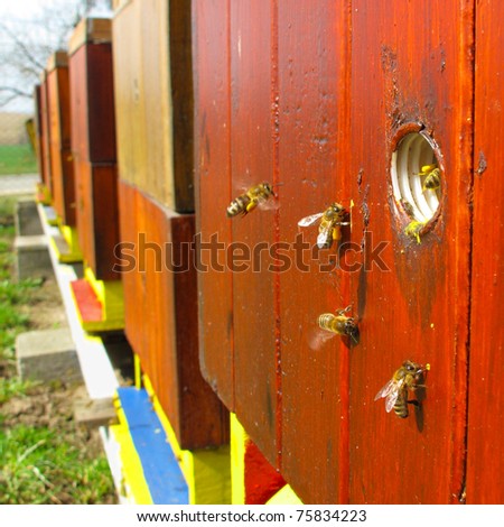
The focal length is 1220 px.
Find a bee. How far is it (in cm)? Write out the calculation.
Pixel: (402, 387)
Edge pixels: (388, 410), (417, 364)
Span in the image = √((417 - 388)² + (410 - 364)²) = 54 px
Physical span ≈ 1.4 cm
Depth = focal length · physical span / span in the image = 1220 · 1.4 / 54 = 31.6 cm
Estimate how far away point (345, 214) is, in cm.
35.6
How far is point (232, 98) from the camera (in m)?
0.45
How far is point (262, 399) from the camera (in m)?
0.44
